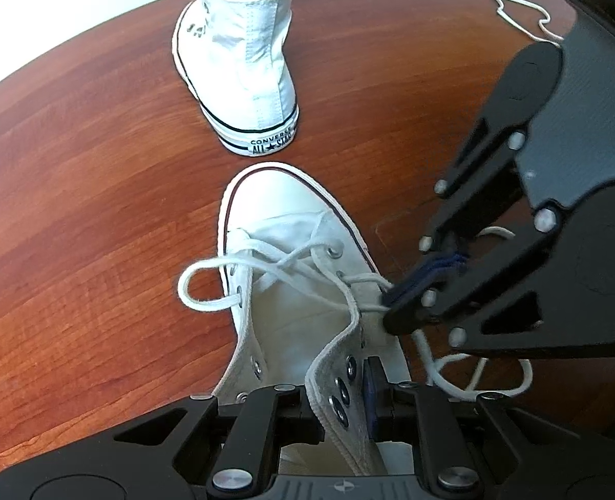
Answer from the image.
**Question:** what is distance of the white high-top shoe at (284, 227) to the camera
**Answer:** 20.1 cm

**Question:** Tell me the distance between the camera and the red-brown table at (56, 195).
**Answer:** 27.8 cm

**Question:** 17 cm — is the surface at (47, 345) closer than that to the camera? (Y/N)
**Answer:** N

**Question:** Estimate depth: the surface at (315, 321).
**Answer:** 17.8 cm

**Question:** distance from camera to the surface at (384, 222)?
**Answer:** 25.9 cm

